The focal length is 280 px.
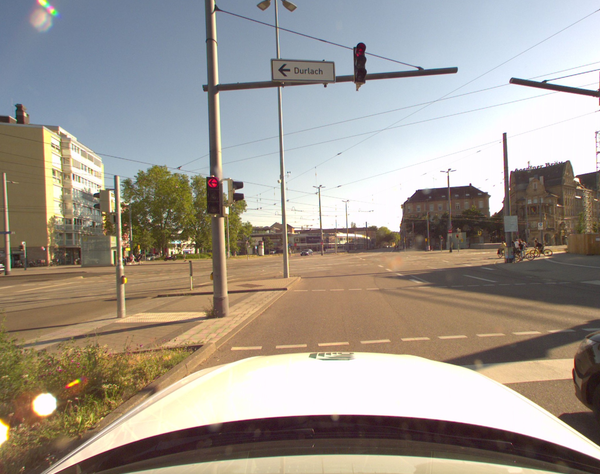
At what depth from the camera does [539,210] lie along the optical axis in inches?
2834

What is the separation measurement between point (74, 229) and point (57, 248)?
14.1 feet

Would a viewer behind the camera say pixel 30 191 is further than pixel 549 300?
Yes

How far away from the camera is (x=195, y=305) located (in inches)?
327

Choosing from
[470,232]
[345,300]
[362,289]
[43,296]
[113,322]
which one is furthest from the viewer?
[470,232]

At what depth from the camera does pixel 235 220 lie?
73.5 metres

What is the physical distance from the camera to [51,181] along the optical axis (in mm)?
51978

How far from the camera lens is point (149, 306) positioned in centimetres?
856

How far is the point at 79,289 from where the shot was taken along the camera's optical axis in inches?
551

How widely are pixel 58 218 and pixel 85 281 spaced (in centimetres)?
4615

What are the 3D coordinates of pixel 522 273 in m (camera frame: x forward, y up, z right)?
(14.32, -2.00, 12.65)

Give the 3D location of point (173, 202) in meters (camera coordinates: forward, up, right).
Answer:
(56.84, 6.62, -24.16)

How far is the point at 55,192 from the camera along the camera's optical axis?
5296cm

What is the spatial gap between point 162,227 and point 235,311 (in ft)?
195

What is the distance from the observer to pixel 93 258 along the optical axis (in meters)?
40.8

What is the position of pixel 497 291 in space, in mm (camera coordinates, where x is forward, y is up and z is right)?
(8751, -1844, 6801)

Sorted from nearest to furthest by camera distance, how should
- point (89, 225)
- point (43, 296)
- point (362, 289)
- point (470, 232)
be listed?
1. point (362, 289)
2. point (43, 296)
3. point (89, 225)
4. point (470, 232)

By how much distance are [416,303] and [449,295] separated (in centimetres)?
192

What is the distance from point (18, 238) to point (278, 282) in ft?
188

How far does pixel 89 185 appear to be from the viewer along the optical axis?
202 feet

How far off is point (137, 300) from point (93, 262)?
125 feet

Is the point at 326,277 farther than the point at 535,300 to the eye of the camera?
Yes

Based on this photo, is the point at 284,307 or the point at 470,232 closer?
the point at 284,307
